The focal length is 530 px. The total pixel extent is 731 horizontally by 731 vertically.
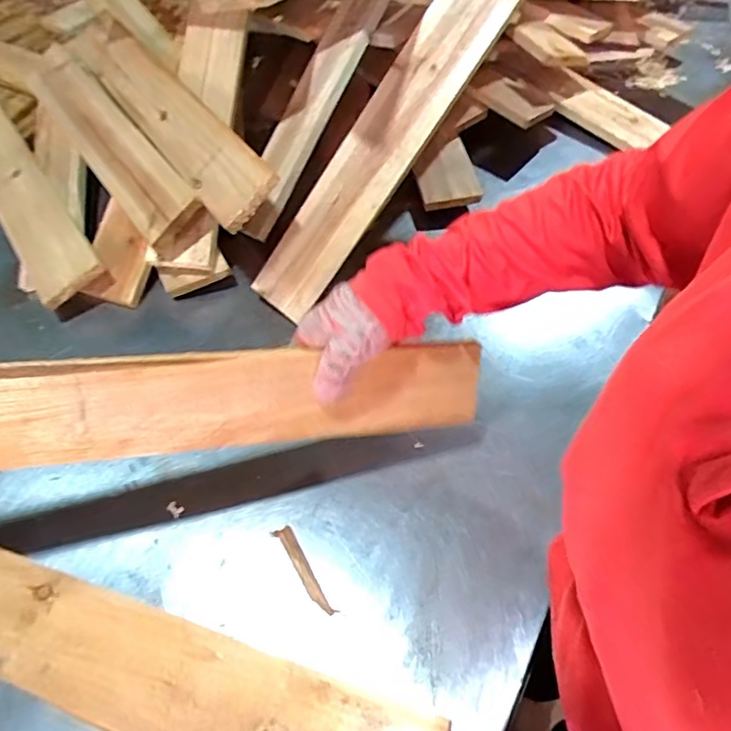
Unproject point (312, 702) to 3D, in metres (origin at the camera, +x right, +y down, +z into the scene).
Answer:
(-0.034, 0.219, 0.342)

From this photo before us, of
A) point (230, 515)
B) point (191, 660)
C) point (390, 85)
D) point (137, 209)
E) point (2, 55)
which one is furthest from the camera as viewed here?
point (2, 55)

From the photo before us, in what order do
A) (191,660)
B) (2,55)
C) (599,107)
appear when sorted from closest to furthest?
(191,660) < (599,107) < (2,55)

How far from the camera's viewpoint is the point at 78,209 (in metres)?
0.70

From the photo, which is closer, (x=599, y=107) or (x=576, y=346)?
(x=576, y=346)

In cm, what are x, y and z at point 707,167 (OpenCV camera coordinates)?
(18.0, -10.4, 27.6)

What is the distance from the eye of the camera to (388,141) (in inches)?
22.42

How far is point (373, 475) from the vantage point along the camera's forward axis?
0.52 metres

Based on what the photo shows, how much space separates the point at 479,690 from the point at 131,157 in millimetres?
682

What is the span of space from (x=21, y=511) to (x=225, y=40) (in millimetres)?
610

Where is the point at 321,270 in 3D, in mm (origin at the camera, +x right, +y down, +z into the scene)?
(-51, -110, 610)

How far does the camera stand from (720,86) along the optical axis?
869 mm

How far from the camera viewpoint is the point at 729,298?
18.9 cm

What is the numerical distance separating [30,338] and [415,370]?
0.48 meters

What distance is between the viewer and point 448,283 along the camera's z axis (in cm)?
40.1

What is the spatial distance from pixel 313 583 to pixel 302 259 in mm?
349

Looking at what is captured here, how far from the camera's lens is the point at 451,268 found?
1.303 ft

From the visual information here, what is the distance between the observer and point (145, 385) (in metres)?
0.39

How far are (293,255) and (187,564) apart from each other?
1.139ft

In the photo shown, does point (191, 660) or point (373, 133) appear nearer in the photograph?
point (191, 660)

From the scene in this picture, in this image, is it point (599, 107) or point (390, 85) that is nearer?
point (390, 85)

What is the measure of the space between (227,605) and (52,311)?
16.24 inches

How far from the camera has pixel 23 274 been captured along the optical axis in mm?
662
